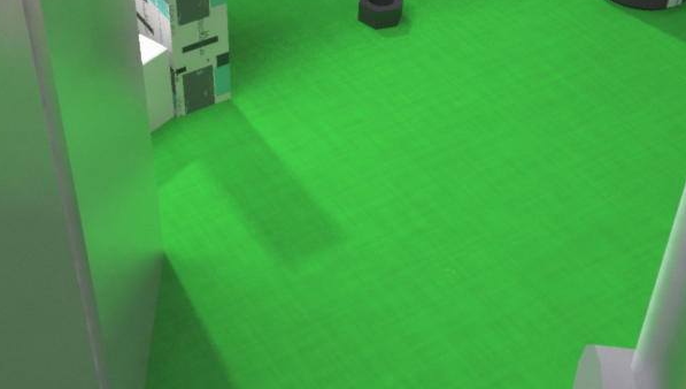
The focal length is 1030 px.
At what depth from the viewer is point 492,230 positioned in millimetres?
650

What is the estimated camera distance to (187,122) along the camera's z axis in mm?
717

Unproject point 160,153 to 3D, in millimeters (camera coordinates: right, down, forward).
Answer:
(-123, -28, 692)

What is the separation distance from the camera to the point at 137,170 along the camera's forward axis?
51.9 centimetres

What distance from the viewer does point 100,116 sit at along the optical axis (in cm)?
42.0

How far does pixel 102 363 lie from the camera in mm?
444

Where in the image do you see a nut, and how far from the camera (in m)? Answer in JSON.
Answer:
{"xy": [380, 8], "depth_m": 0.799}

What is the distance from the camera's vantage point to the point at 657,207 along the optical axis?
2.203ft

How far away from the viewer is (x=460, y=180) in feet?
2.243

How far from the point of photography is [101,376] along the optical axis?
0.451 metres

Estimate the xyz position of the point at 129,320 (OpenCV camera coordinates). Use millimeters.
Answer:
(-104, 61, 500)
